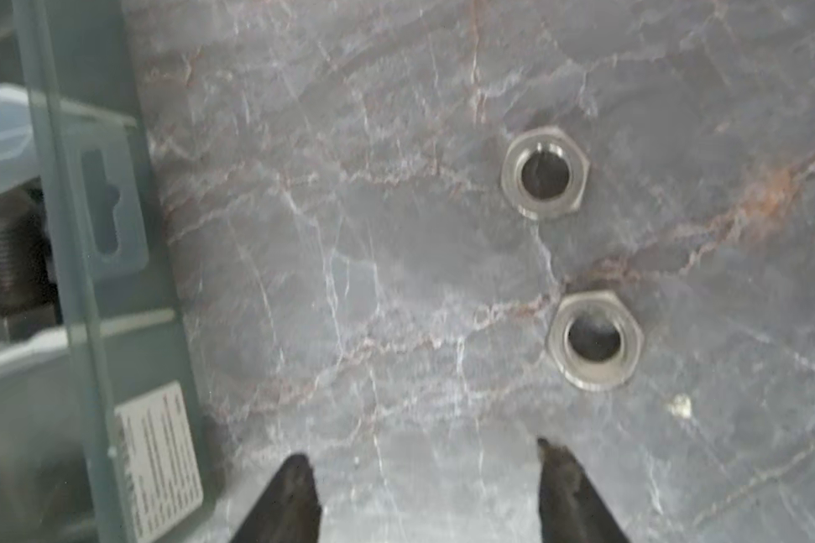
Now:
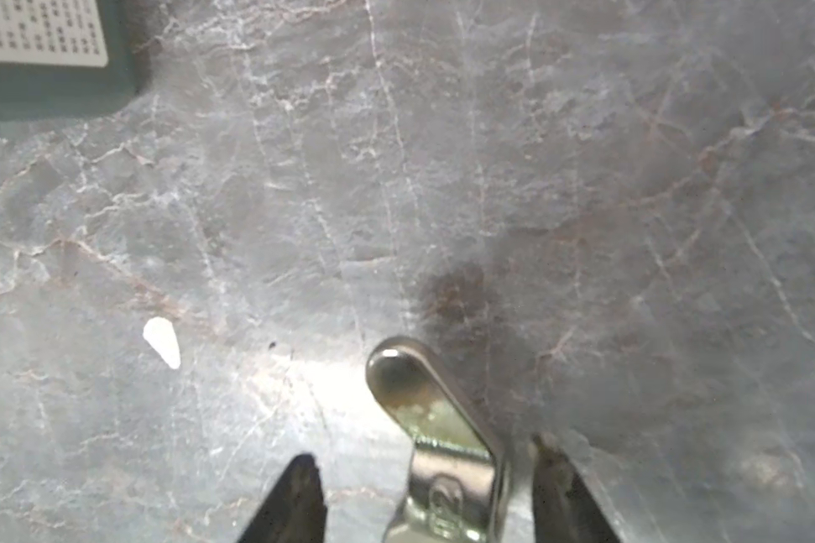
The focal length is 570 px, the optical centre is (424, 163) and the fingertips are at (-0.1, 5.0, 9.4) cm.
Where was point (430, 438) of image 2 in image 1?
out of view
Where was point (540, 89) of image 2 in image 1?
[491, 501]
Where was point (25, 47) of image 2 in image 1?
[163, 521]
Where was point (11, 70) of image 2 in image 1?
[157, 542]
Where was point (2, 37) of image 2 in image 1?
[152, 523]
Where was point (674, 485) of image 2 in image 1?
out of view
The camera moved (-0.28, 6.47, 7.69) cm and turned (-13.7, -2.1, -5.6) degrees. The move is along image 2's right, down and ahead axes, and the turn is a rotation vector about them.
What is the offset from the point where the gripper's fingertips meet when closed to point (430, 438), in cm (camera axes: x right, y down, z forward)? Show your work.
Match in image 1: out of view, so can't triangulate
Depth by eye ≈ 10.2 cm
Right of the camera ≈ 0.1 cm
Down from the camera ≈ 4.6 cm
Offset = (right, down, depth) - fingertips = (0.1, 4.6, 10.2) - (-0.1, 5.0, 9.4) = (0.2, -0.4, 0.8) cm
Between the fingers? maybe
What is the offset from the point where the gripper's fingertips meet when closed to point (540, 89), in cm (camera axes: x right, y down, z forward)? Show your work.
Match in image 1: (491, 501)
Lens distortion: small, but non-square pixels can throw off triangulation
Depth by eye ≈ 10.5 cm
Right of the camera = (x - centre x) · depth / focal length = (540 - 424) · 10.5 / 570 = 2.1 cm
Down from the camera = (y - centre y) · depth / focal length = (89 - 163) · 10.5 / 570 = -1.4 cm
Offset = (right, down, depth) - fingertips = (2.1, -1.4, 10.5) - (-0.1, 5.0, 9.4) = (2.2, -6.4, 1.1) cm
Between the fingers? no
